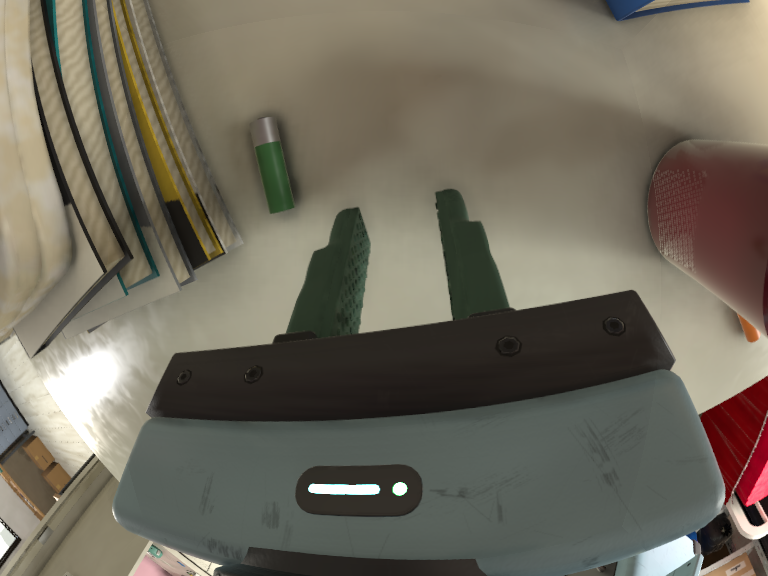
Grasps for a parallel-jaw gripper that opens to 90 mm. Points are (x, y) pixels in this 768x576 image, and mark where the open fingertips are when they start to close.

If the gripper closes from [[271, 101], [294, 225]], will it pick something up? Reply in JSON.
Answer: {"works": true}

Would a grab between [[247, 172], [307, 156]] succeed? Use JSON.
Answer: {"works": false, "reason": "blocked"}

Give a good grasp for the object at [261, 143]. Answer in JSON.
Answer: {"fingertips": [[259, 111], [297, 218]]}

